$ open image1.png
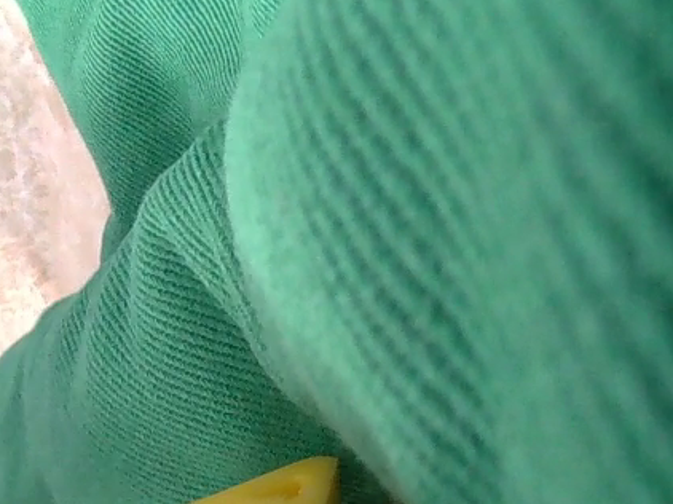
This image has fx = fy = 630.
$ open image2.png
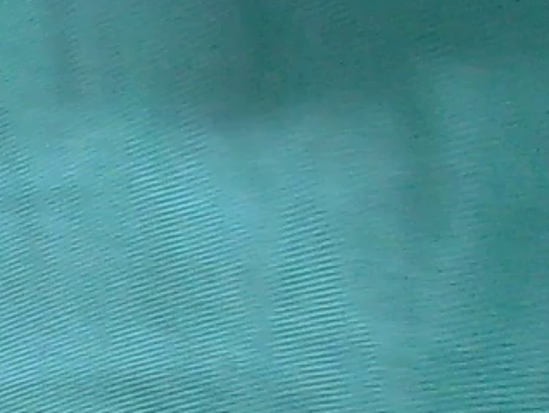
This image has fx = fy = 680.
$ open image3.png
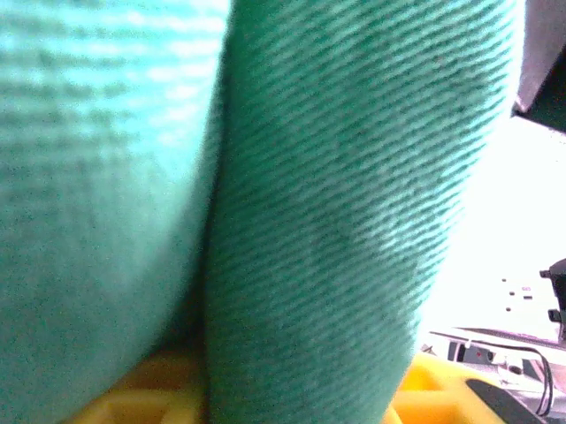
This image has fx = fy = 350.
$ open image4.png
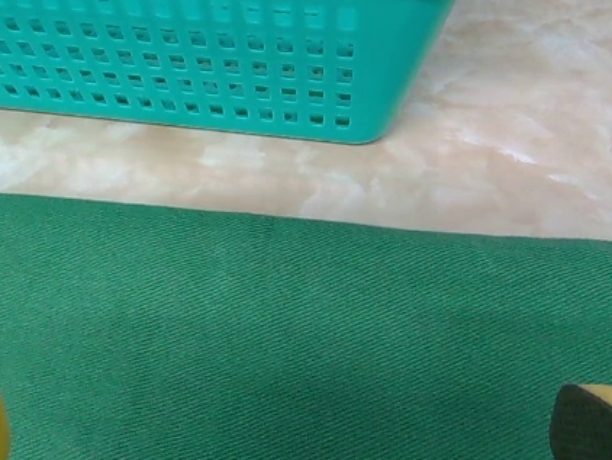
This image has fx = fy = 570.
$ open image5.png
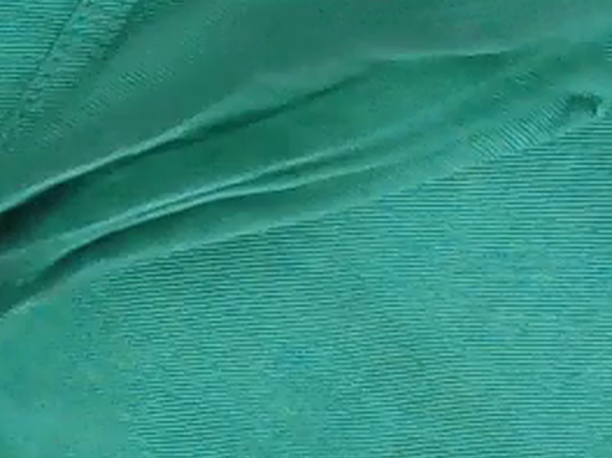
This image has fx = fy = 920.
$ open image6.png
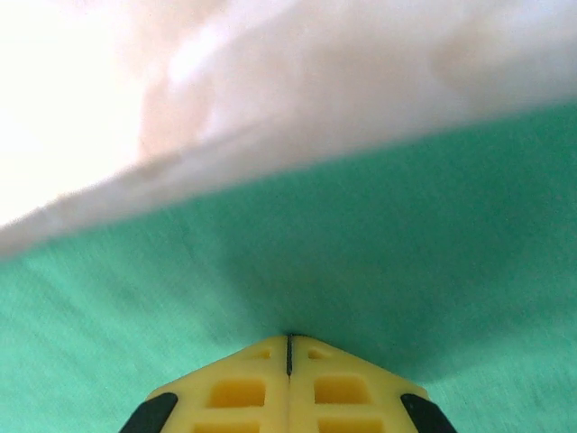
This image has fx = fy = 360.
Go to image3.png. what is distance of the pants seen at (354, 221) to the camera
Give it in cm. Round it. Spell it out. five centimetres
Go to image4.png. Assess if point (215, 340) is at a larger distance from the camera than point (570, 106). nope
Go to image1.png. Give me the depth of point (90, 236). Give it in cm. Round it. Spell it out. twenty-six centimetres
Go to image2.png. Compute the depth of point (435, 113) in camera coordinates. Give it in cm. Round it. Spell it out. fourteen centimetres
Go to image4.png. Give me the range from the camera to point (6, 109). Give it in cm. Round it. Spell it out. twenty-seven centimetres
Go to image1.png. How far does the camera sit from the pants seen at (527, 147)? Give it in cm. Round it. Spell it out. six centimetres
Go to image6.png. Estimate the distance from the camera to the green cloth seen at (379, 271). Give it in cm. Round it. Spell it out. nine centimetres
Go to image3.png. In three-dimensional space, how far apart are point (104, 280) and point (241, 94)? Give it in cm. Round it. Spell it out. three centimetres
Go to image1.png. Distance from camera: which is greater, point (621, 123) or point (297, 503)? point (297, 503)
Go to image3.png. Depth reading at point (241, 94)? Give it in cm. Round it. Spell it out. five centimetres
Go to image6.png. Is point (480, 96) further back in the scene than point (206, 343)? nope
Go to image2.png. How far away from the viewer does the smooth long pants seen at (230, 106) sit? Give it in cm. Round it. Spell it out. fifteen centimetres
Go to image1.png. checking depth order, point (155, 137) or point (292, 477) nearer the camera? point (292, 477)
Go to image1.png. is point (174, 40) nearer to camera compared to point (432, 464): nope
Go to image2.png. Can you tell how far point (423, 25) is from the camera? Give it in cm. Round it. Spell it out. thirteen centimetres
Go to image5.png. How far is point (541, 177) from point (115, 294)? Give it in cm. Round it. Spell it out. twelve centimetres
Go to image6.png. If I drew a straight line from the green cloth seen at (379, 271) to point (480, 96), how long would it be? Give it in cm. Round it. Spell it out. four centimetres
